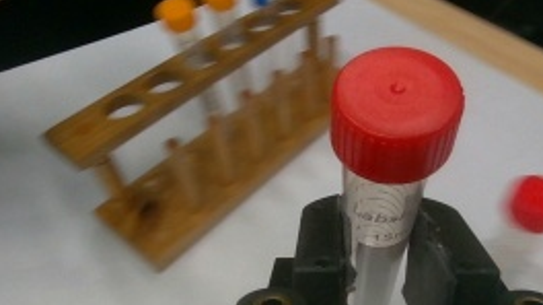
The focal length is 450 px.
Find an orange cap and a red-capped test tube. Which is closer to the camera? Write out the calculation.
Orange cap: pixel (173, 11), depth ≈ 25.3 cm
Red-capped test tube: pixel (397, 93), depth ≈ 6.2 cm
Comparison: 6.2 < 25.3
Closer: red-capped test tube
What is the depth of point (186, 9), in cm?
25.5
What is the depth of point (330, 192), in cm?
33.3
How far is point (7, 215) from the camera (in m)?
0.320
